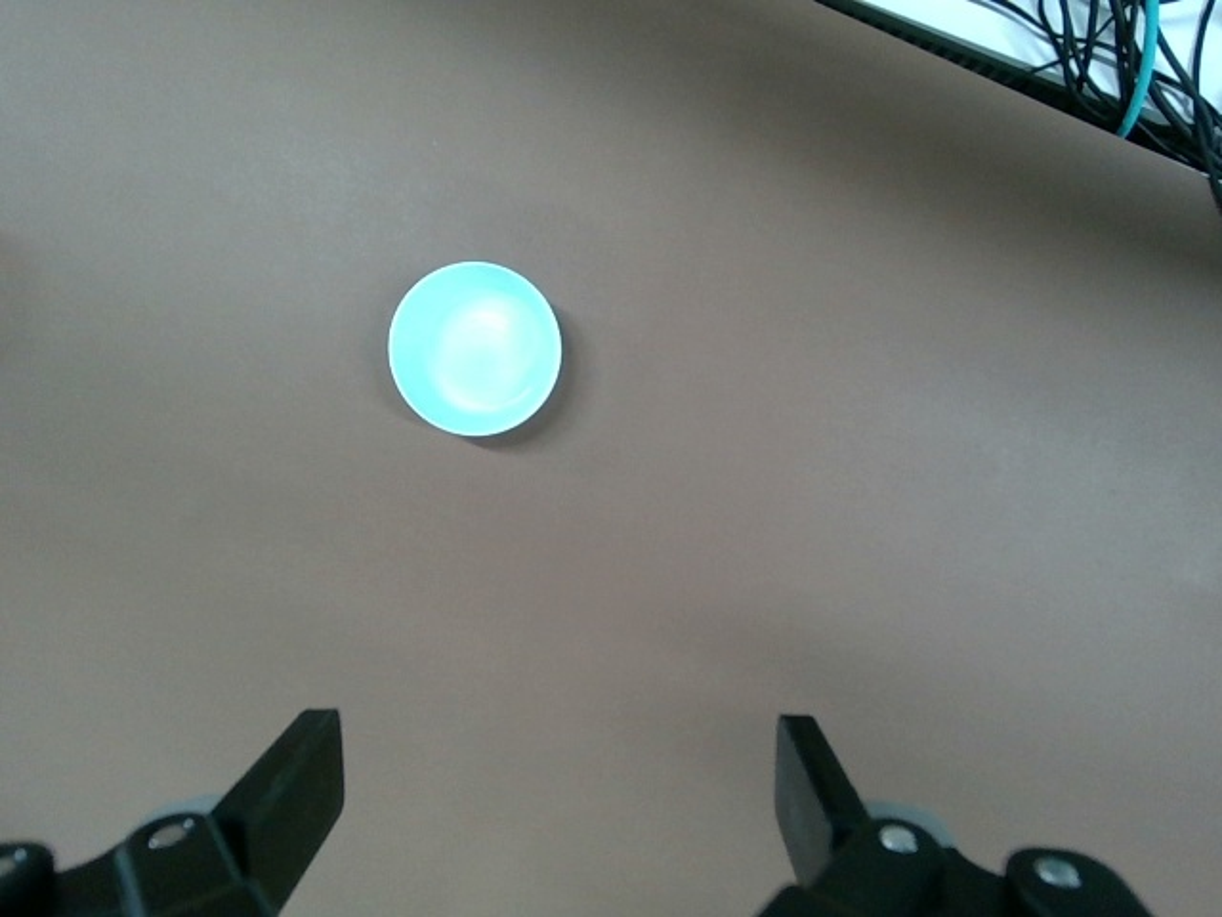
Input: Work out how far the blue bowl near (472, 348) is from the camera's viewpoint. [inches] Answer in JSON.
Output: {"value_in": 21.6}
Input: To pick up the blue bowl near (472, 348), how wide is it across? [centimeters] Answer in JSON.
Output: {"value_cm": 12.2}
